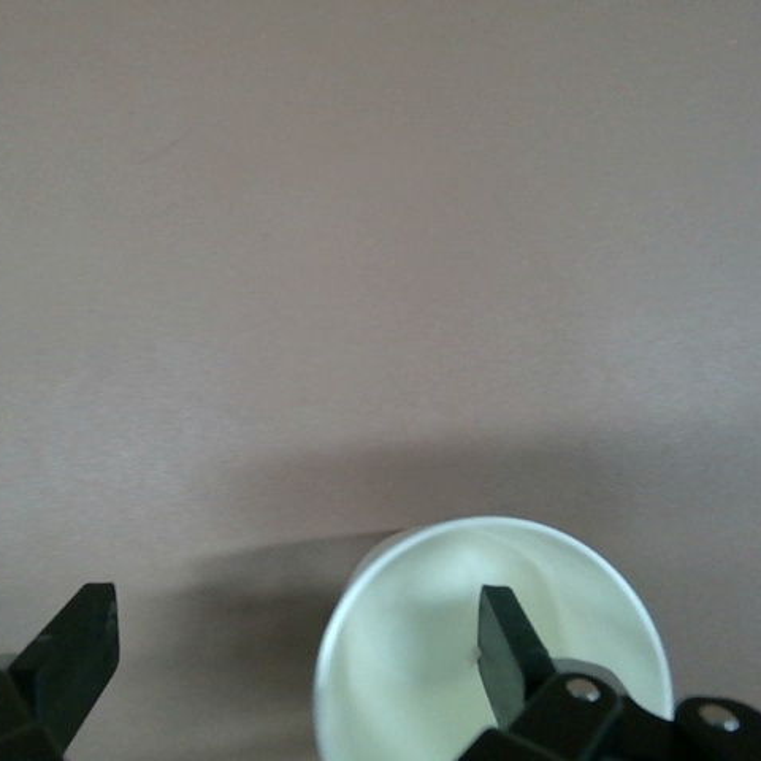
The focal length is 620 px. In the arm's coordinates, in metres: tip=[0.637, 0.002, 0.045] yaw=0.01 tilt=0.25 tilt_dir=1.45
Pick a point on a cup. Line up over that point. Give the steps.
Cup: at (400, 693)
Where the gripper would land: (302, 590)
Error right in the image: about 0.031 m
Error up in the image: about -0.029 m
Image right, in the arm's axes = (cos(yaw), sin(yaw)) = (cos(0.01), sin(0.01)) = (1.000, 0.010)
Image up, in the arm's axes = (-sin(yaw), cos(yaw)) = (-0.010, 1.000)
Move = error right * image right + error up * image up = 0.031 * (1.000, 0.010) + (-0.029) * (-0.010, 1.000) = (0.031, -0.029) m
Target = tip + move = (0.637, 0.002) + (0.031, -0.029) = (0.668, -0.027) m
Length of the move = sqrt(0.031^2 + (-0.029)^2) = 0.042 m
Already lined up (within 0.02 m)? 0.042 >= 0.02, so no
